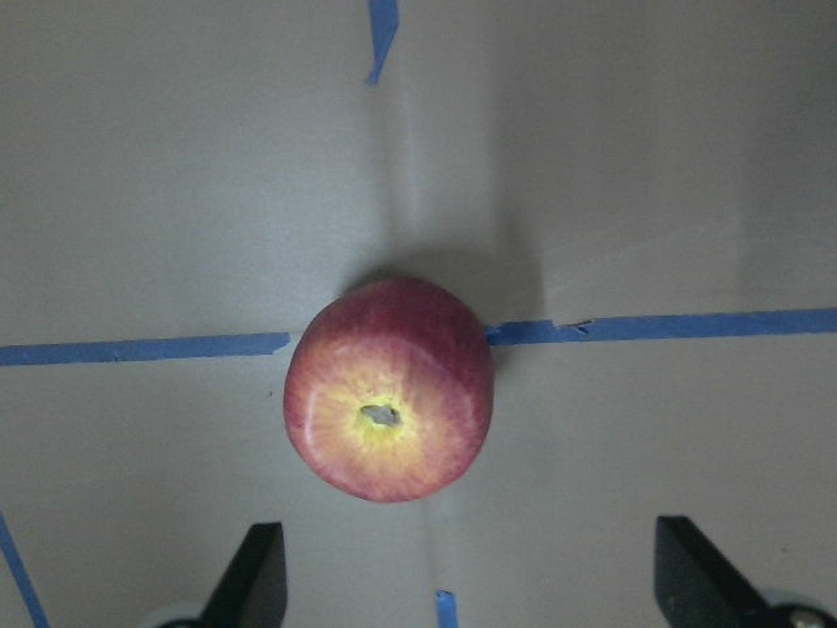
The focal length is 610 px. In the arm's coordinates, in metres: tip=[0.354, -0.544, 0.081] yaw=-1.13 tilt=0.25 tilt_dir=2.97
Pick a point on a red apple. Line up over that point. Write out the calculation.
Red apple: at (390, 380)
Going straight down, the gripper lands at: (473, 468)
Gap right in the image ≈ -0.024 m
Gap up in the image ≈ 0.030 m
Image right, in the arm's axes = (cos(yaw), sin(yaw)) = (cos(-1.13), sin(-1.13)) = (0.427, -0.904)
Image up, in the arm's axes = (-sin(yaw), cos(yaw)) = (0.904, 0.427)
Move = gap right · image right + gap up · image up = -0.024 · (0.427, -0.904) + 0.030 · (0.904, 0.427) = (0.017, 0.035) m
Goal = tip + move = (0.354, -0.544) + (0.017, 0.035) = (0.371, -0.509) m
Distance to move = √(0.017² + 0.035²) = 0.039 m
Lined up already (within 0.02 m)? 0.039 ≥ 0.02, so no
